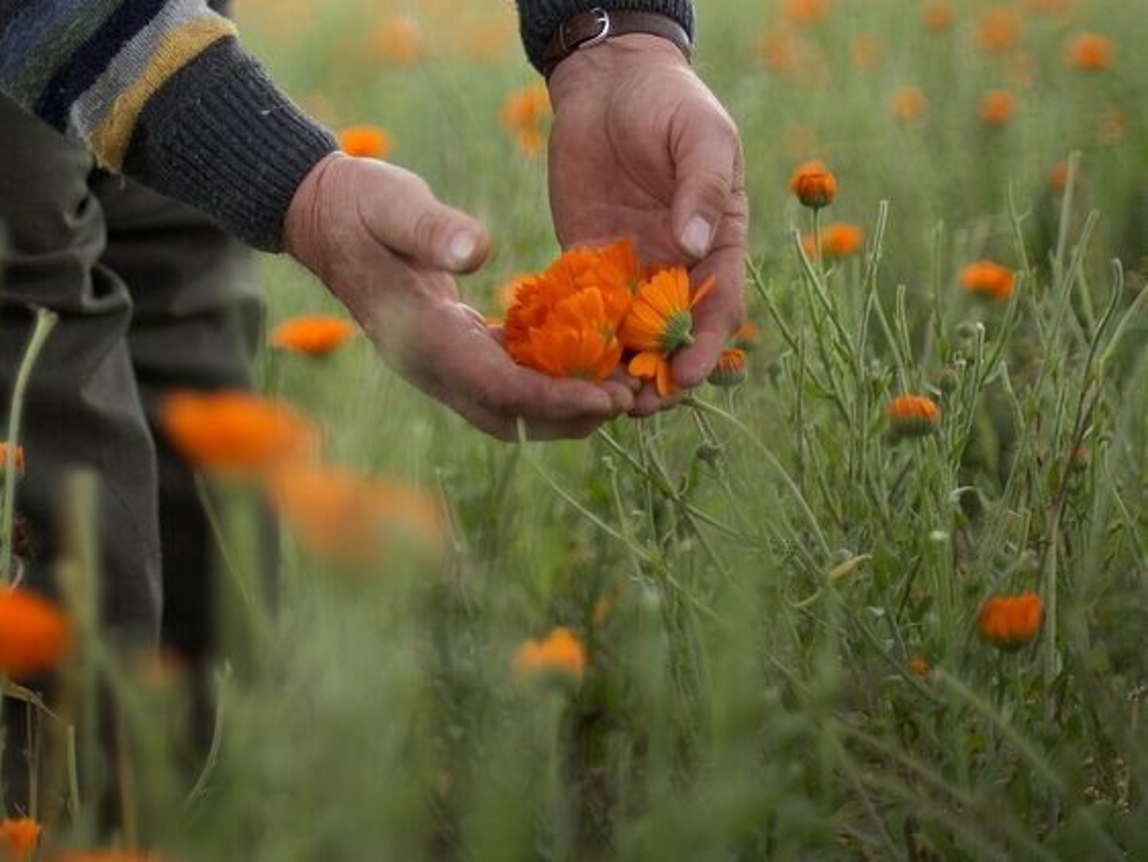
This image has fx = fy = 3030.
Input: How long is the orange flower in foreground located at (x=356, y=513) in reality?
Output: ~6cm
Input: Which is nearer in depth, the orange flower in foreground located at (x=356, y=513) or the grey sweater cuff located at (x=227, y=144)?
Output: The orange flower in foreground
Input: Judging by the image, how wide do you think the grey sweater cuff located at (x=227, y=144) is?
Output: ~9cm
